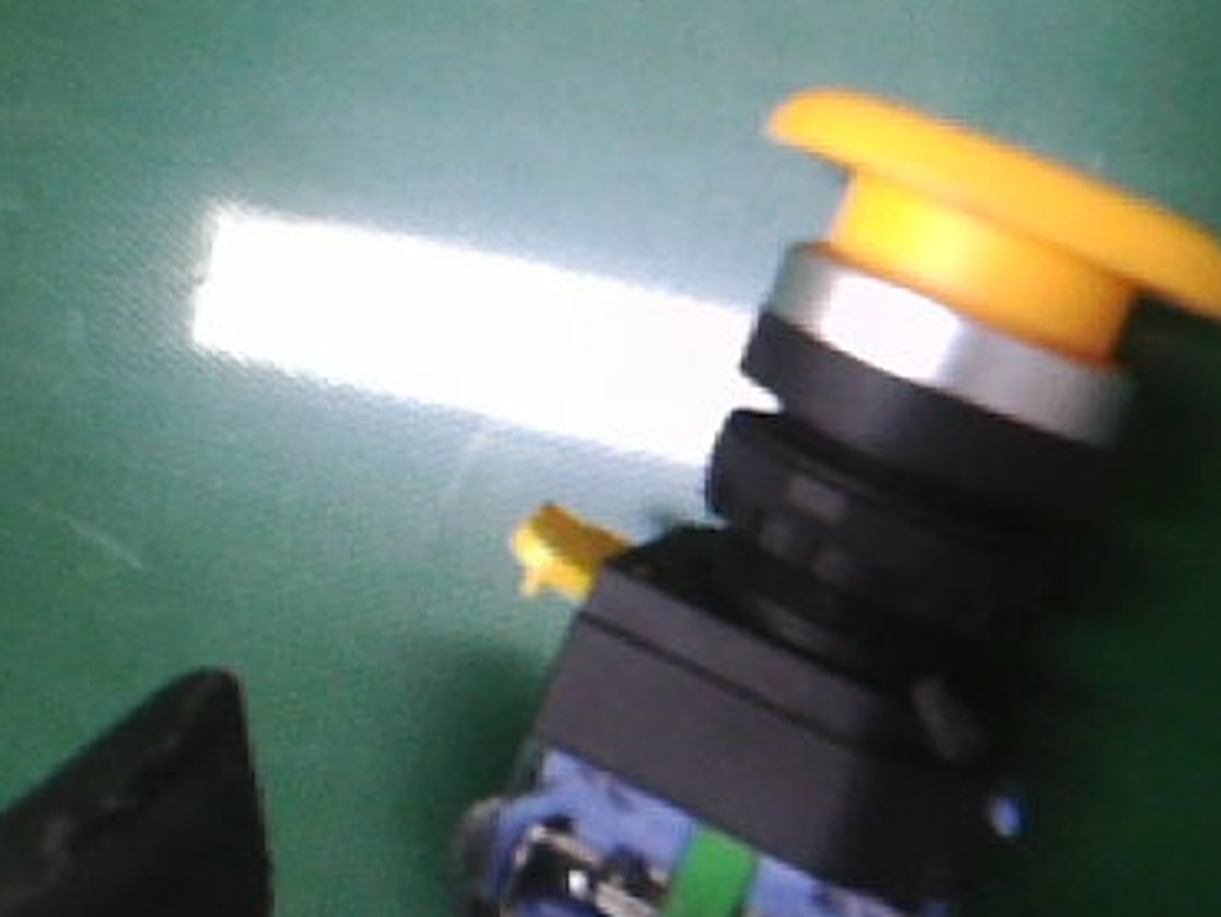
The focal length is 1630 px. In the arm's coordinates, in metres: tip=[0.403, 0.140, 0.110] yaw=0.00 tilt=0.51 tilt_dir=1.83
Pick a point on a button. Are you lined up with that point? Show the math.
Button: at (699, 905)
Spot straight below the gripper: (809, 783)
Error right in the image ≈ -0.009 m
Error up in the image ≈ -0.008 m
Image right, in the arm's axes = (cos(yaw), sin(yaw)) = (cos(0.00), sin(0.00)) = (1.000, 0.000)
Image up, in the arm's axes = (-sin(yaw), cos(yaw)) = (0.000, 1.000)
Move = error right * image right + error up * image up = -0.009 * (1.000, 0.000) + (-0.008) * (0.000, 1.000) = (-0.009, -0.008) m
Target = tip + move = (0.403, 0.140) + (-0.009, -0.008) = (0.394, 0.132) m
Length of the move = sqrt((-0.009)^2 + (-0.008)^2) = 0.012 m
Lined up (within 0.02 m)? 0.012 < 0.02, so yes
